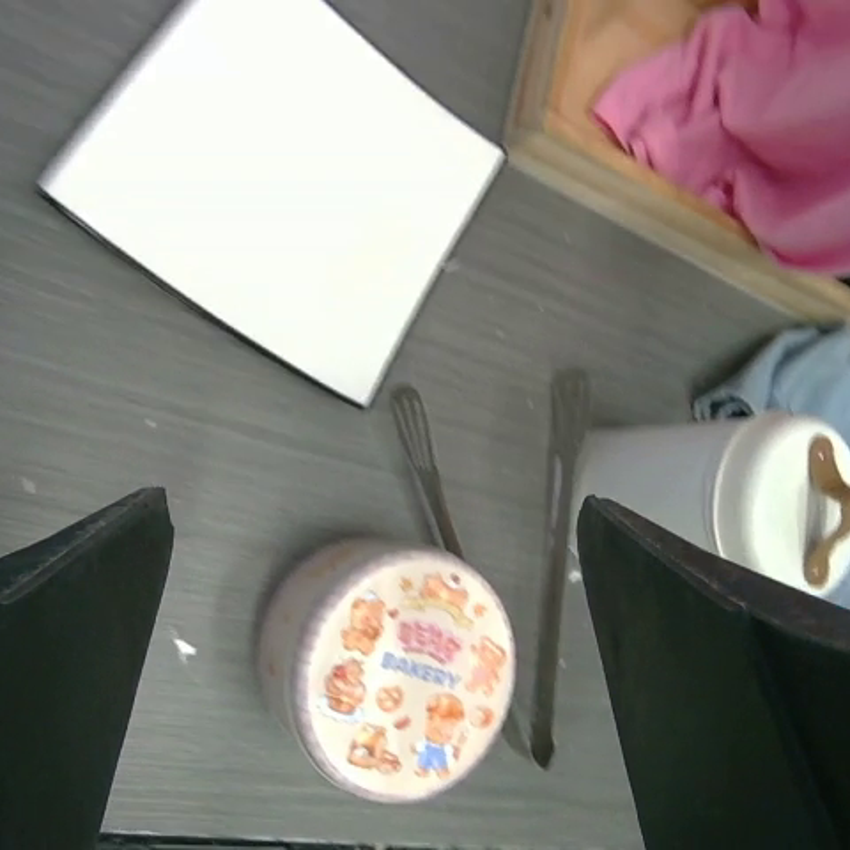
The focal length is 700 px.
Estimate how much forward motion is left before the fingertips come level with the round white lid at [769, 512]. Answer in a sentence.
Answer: To be level with the round white lid at [769, 512], the gripper must still advance 12.2 cm.
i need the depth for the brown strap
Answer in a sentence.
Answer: From where the picture was taken, the brown strap is about 38.1 cm away.
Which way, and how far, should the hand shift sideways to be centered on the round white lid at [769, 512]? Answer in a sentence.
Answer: Centering the tool tip on the round white lid at [769, 512] calls for a sideways translation of 21.2 cm right.
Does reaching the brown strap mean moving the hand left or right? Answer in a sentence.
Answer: The lateral correction needed for the brown strap is to the right.
